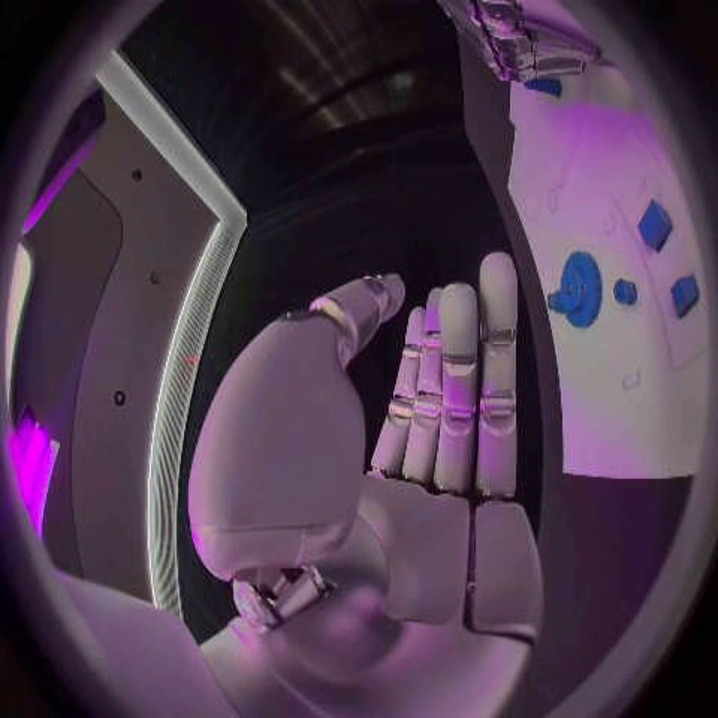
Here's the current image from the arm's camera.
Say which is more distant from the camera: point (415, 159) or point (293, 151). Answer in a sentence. The more distant is point (293, 151).
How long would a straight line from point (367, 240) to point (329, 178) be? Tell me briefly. Just about 0.540 metres.
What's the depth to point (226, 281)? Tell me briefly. Close to 1.360 metres.
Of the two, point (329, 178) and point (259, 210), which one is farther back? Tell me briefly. Probably point (259, 210).
